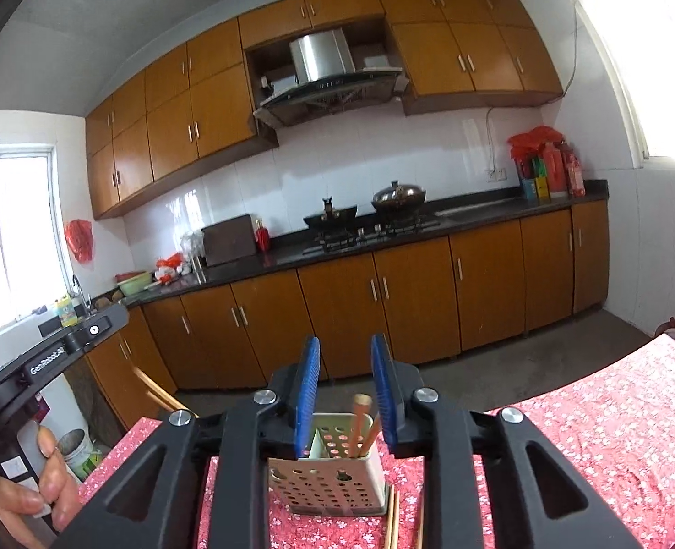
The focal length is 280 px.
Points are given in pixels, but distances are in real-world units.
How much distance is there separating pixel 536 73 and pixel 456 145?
817mm

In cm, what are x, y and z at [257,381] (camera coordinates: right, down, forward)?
(-48.8, 64.6, 158.1)

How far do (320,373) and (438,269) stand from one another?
0.850 metres

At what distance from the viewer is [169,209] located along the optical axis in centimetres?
196.8

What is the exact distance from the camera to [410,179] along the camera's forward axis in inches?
68.77

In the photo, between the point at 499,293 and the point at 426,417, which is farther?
the point at 499,293

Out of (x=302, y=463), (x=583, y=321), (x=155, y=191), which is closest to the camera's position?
(x=302, y=463)

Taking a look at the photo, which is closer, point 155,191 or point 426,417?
point 426,417

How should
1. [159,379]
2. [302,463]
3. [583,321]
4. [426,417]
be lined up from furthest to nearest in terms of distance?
1. [159,379]
2. [583,321]
3. [302,463]
4. [426,417]

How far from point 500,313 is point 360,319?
2.517ft

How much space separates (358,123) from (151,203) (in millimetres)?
1784

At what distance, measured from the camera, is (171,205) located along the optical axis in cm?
195.8

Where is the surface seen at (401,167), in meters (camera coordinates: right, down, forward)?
(0.419, -0.702, 1.734)

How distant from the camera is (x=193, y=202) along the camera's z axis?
193.3 cm

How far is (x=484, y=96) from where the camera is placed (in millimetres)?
1297

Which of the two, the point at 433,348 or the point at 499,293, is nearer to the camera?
the point at 499,293

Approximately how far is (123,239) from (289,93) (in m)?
1.958

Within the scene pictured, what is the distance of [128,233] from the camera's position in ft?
6.772

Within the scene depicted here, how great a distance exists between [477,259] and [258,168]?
1.516 m

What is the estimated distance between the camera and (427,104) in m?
1.440

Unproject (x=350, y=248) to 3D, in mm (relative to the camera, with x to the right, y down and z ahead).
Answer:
(59, -123, 1339)

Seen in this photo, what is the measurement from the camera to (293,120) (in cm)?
163.1

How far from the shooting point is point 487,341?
139.3cm
